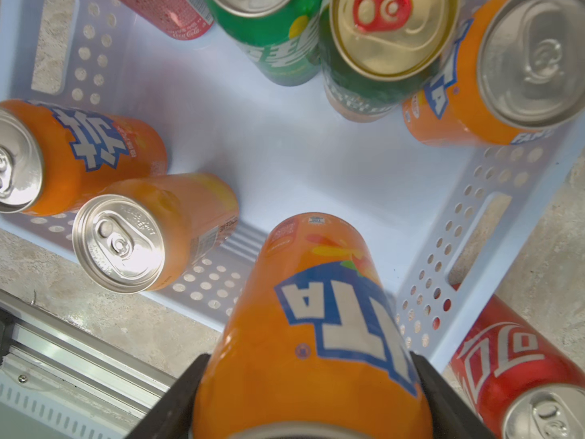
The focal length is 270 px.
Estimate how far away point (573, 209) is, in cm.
23.3
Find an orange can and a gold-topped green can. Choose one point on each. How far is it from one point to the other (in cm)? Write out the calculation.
Orange can: pixel (527, 64), depth ≈ 11.5 cm
Gold-topped green can: pixel (389, 19), depth ≈ 11.8 cm
Gap across the image ≈ 6.1 cm
Depth gap = 11.8 - 11.5 = 0.3 cm
Distance = sqrt(gap across the image^2 + depth gap^2) = sqrt(6.1^2 + 0.3^2) = 6.1 cm
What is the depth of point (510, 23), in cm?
11.4
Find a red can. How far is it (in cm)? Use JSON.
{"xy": [519, 374], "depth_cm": 15.5}
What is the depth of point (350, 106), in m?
0.168
